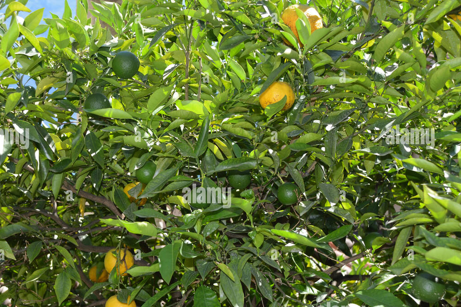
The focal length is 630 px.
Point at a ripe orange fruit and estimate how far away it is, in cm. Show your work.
Position in the image: (293, 19)
Endpoints: (281, 19), (321, 19)
Size in pixels = 321 - 281 = 40 px
True size ≈ 8.1 cm
Distance from the camera = focal length * true size / size in pixels = 630 * 8.1 / 40 = 127.6 cm
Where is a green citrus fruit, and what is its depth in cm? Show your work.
Position in the image: (427, 288)
Endpoints: (412, 280), (443, 295)
Size in pixels = sqrt((443 - 412)^2 + (295 - 280)^2) = 34 px
True size ≈ 5.9 cm
Distance from the camera = focal length * true size / size in pixels = 630 * 5.9 / 34 = 109.3 cm
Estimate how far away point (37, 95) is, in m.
1.405
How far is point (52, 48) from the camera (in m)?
1.340
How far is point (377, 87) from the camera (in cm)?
125.5
